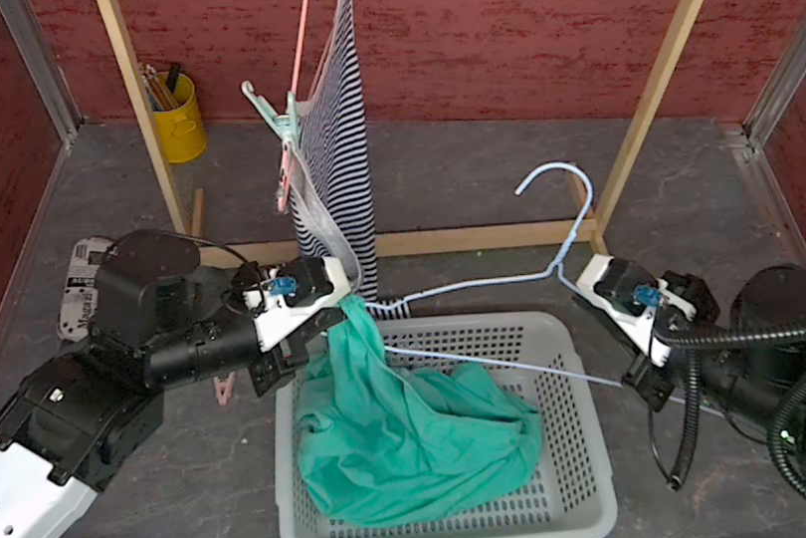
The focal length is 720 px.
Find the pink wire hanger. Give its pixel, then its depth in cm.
(283, 197), 59.2 cm
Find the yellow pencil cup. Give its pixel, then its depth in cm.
(183, 139), 112.3 cm
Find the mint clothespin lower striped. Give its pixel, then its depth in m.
(287, 126), 0.607 m
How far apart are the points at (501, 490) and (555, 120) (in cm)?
64.0
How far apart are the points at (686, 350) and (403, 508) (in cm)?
42.4
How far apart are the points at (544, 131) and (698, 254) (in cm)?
31.6
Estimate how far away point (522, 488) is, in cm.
84.5
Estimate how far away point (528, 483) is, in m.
0.847
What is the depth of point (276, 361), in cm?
57.3
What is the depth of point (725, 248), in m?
1.092
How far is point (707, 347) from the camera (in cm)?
52.7
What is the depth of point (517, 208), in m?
1.122
